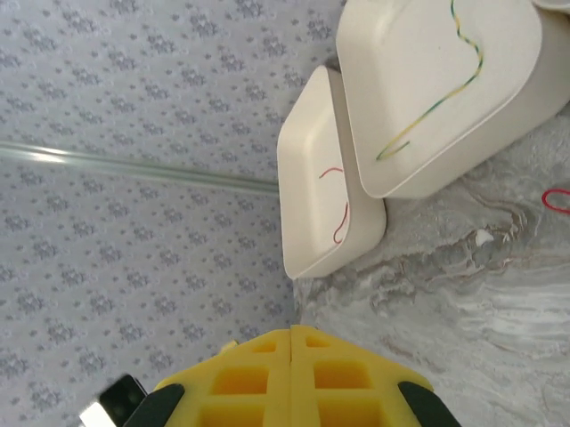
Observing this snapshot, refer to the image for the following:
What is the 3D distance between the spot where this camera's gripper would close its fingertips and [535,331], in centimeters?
32.6

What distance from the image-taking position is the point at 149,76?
67.9 centimetres

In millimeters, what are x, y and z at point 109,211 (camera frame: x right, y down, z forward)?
(-426, -6, 836)

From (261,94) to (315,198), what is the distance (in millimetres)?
253

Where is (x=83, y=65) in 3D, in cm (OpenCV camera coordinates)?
(-38.0, -27.9, 64.5)

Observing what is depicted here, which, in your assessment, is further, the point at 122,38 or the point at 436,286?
the point at 122,38

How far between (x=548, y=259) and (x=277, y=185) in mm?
775

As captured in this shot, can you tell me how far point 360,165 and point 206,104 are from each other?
1.390 ft

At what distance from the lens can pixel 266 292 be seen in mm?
889

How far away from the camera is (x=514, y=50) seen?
36.0 cm

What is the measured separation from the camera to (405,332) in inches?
18.52

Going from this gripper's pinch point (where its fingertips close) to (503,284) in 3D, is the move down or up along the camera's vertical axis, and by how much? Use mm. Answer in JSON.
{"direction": "down", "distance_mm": 36}

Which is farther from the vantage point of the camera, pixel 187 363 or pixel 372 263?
pixel 187 363

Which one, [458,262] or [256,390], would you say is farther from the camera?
[458,262]

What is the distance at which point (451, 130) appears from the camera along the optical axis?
16.90 inches

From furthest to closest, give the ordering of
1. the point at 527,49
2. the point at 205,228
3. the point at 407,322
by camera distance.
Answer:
the point at 205,228 → the point at 407,322 → the point at 527,49

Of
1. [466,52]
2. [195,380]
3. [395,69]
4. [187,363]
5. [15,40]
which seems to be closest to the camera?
[195,380]

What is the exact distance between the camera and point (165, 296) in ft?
2.60

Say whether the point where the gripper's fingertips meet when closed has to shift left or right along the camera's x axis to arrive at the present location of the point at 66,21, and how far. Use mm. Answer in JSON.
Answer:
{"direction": "left", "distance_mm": 366}

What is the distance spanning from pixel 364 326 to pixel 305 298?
23.2 centimetres

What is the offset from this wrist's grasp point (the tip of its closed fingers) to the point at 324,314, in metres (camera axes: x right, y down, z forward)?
(0.074, 0.163, 0.591)

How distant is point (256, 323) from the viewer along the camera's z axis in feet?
2.76

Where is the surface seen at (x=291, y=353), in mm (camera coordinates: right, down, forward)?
(1, 30, 75)

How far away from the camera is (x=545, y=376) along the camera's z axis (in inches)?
11.97

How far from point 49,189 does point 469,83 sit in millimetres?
875

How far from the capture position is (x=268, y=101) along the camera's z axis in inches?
29.93

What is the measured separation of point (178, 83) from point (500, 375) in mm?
701
